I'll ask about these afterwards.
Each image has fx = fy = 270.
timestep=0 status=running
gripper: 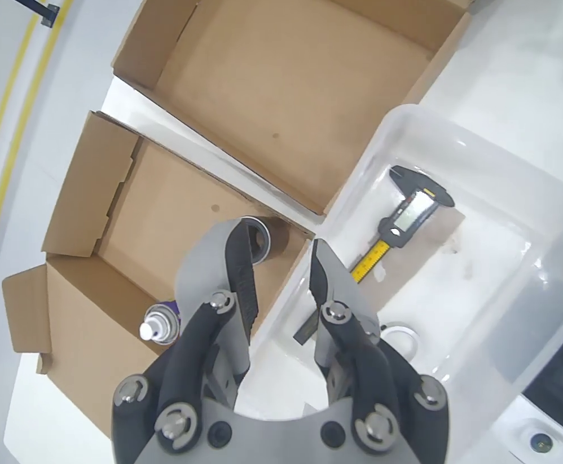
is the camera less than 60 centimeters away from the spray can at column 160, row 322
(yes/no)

yes

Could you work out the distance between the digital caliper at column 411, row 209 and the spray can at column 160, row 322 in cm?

27.8 centimeters

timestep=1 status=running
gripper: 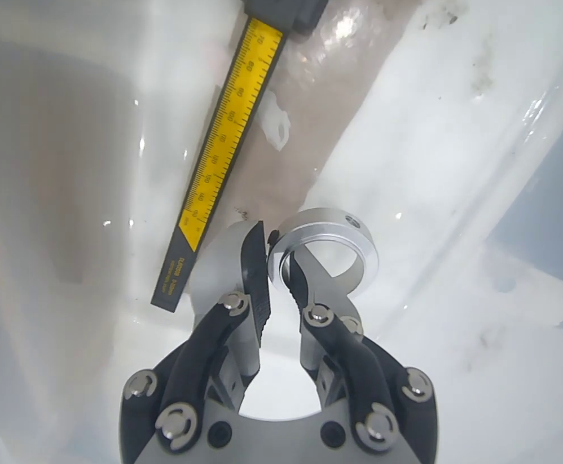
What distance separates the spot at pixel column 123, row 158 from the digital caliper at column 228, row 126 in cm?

5.7 centimeters

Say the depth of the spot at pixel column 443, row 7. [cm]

10.3 centimeters

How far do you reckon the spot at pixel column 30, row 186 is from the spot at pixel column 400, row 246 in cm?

20.8 centimeters

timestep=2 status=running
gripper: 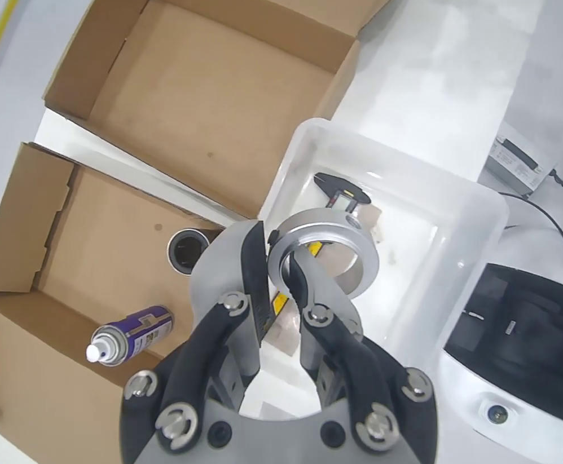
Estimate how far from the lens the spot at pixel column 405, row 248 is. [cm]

32.4 centimeters

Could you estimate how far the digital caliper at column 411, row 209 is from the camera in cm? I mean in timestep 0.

28.0 centimeters

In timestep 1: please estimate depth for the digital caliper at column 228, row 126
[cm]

11.5 centimeters

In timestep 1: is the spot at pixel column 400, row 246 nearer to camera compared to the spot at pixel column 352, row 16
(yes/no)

no

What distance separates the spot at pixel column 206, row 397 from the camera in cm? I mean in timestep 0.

6.7 centimeters

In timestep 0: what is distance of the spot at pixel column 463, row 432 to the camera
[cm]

21.7 centimeters

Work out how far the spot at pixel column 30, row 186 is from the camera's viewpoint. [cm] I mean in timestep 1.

13.9 centimeters

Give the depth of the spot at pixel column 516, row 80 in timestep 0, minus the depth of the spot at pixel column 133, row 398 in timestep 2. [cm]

19.8 centimeters

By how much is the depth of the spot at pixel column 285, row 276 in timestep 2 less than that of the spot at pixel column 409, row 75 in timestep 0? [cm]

16.6 centimeters

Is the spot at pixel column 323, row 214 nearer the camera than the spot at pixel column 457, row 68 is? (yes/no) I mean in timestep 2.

yes

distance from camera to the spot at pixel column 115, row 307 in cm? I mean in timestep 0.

34.4 centimeters

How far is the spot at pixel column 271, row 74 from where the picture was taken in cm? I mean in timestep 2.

34.8 centimeters

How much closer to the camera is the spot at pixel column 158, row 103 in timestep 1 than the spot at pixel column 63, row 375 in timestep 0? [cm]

31.8 centimeters

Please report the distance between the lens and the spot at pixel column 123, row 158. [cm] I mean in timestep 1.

12.9 centimeters

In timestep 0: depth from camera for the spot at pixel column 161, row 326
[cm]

25.8 centimeters

